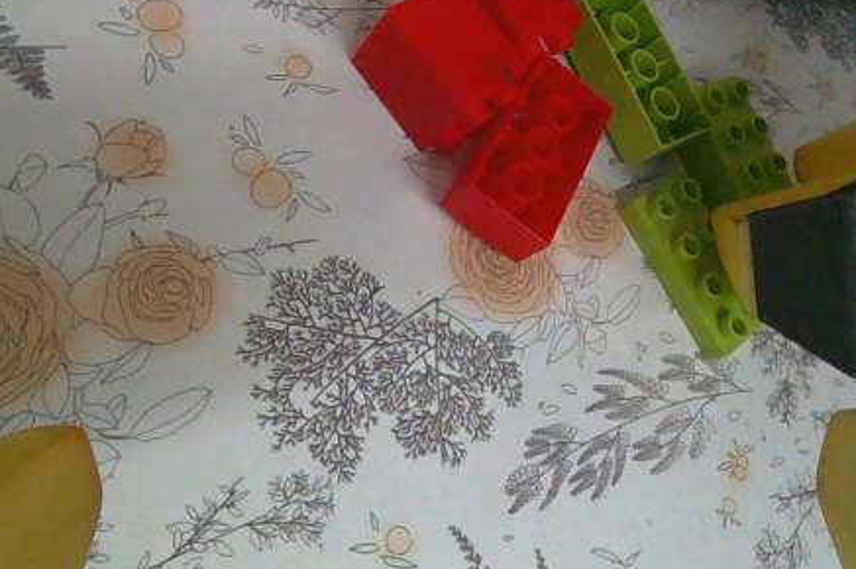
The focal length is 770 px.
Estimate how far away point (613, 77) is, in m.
0.28
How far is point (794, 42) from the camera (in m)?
0.37
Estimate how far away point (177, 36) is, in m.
0.23
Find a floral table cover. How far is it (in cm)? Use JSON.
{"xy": [118, 205], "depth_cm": 20.0}
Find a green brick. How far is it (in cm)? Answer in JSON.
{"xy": [668, 216], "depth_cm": 27.0}
